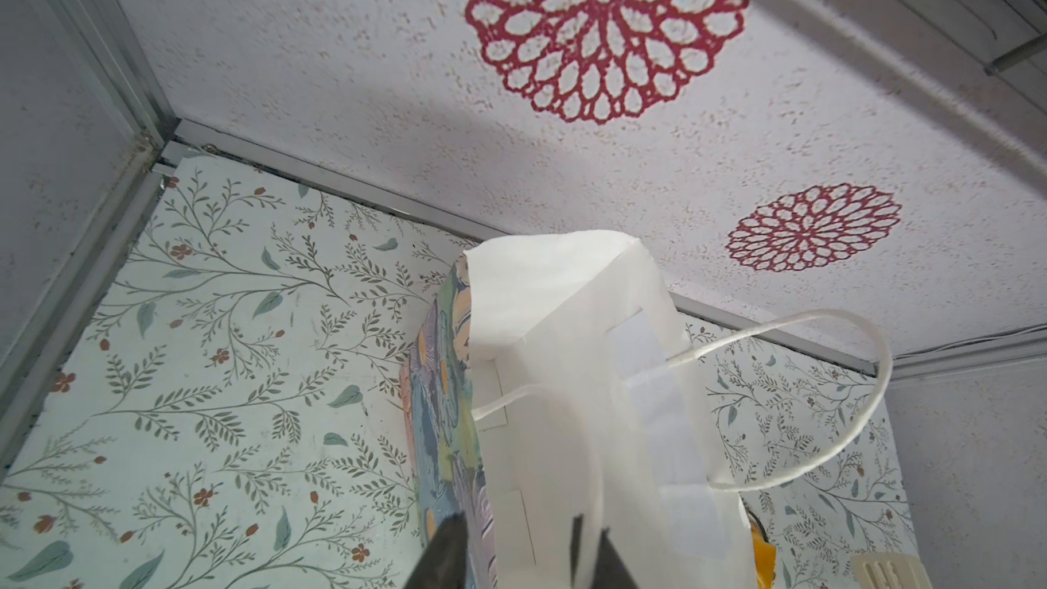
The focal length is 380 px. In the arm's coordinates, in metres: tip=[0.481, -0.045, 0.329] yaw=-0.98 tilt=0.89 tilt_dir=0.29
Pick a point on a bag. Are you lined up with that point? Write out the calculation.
Bag: at (560, 322)
Going straight down, the gripper lands at: (469, 514)
Gap right in the image ~ 0.082 m
Gap up in the image ~ 0.113 m
Image right, in the arm's axes = (cos(yaw), sin(yaw)) = (cos(-0.98), sin(-0.98)) = (0.557, -0.830)
Image up, in the arm's axes = (-sin(yaw), cos(yaw)) = (0.830, 0.557)
Move = gap right * image right + gap up * image up = 0.082 * (0.557, -0.830) + 0.113 * (0.830, 0.557) = (0.139, -0.005) m
Target = tip + move = (0.481, -0.045) + (0.139, -0.005) = (0.620, -0.050) m
Distance to move = sqrt(0.139**2 + (-0.005)**2) = 0.139 m
Lined up (within 0.02 m)? 0.139 >= 0.02, so no
